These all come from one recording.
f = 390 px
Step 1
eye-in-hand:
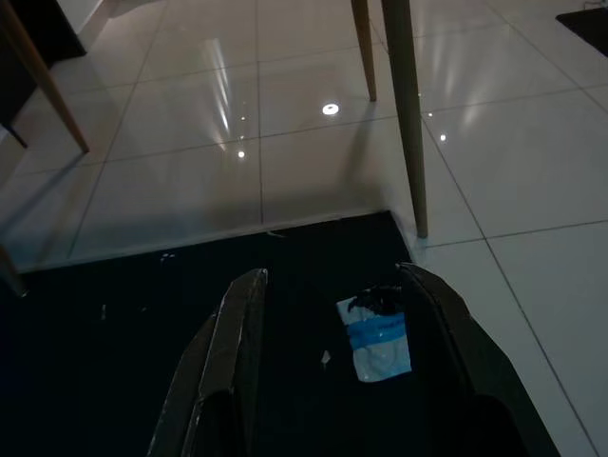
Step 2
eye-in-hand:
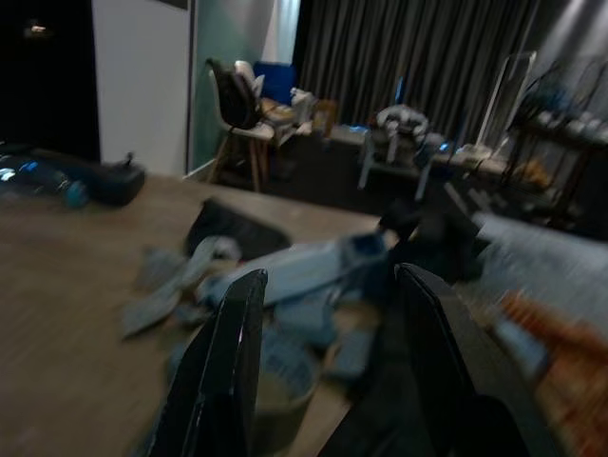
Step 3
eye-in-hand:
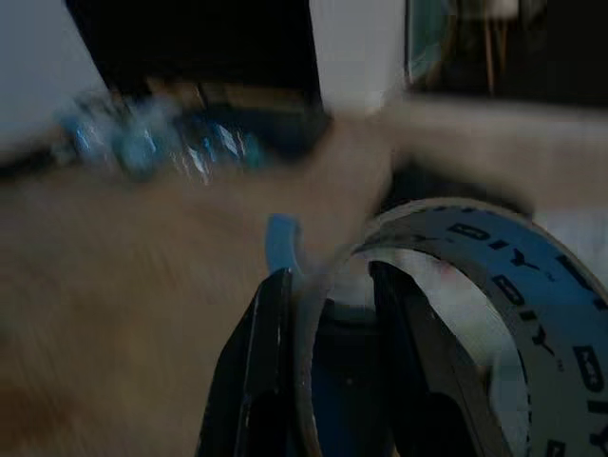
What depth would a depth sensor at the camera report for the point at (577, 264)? Approx. 8.3cm
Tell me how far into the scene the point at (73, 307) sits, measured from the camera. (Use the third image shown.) Approx. 26.9cm
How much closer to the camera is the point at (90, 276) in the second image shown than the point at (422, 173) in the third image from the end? 51.7cm
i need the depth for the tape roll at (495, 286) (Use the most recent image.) Approx. 10.2cm
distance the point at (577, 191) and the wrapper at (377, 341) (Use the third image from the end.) Approx. 66.8cm
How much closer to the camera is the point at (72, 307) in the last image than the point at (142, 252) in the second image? 11.5cm
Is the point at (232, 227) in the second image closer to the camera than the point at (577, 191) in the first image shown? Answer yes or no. Yes
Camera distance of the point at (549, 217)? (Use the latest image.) Approx. 26.6cm
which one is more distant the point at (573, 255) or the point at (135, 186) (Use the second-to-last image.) The point at (135, 186)
